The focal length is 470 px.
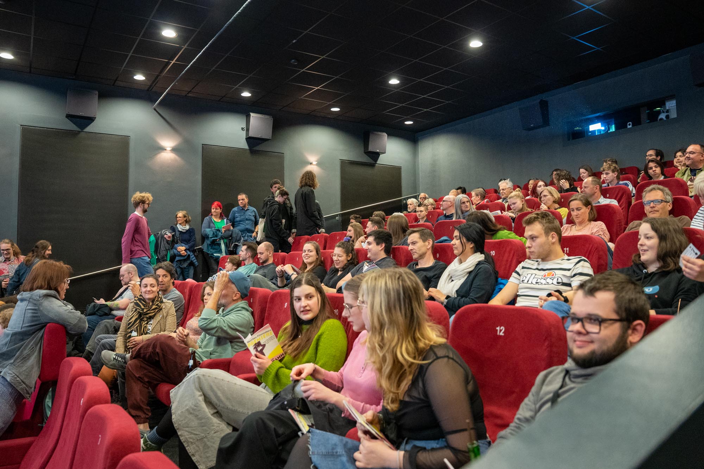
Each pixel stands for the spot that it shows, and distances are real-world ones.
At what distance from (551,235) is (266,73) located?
570 cm

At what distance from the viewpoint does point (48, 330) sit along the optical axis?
2588 mm

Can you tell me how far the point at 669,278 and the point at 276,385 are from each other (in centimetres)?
180

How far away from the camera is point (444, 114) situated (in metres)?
9.56

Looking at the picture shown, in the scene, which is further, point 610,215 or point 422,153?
point 422,153

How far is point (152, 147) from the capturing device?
781 cm

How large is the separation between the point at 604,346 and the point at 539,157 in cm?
821

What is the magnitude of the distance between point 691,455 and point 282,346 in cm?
183

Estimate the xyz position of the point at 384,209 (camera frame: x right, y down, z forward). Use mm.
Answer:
(715, -549, 10375)

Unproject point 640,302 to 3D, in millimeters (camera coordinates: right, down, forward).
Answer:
(727, 170, 1191)

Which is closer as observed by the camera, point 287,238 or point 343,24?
point 343,24

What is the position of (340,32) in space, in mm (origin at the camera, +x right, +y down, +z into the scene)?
(-142, -2501, 5848)

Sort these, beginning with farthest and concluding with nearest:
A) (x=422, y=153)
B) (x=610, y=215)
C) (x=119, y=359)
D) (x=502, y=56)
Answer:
(x=422, y=153), (x=502, y=56), (x=610, y=215), (x=119, y=359)

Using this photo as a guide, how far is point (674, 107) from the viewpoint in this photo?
6.98 m

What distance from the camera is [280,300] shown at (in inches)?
117

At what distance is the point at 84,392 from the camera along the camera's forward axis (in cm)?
162

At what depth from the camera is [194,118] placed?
8234 mm

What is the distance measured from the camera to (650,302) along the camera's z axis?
2.12 metres

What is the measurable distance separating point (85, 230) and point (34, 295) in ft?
16.9

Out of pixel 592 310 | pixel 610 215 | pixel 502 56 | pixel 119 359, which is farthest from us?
pixel 502 56

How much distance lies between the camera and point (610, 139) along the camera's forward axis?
7719mm

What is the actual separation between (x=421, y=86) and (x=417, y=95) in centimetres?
48

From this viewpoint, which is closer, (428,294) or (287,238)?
(428,294)
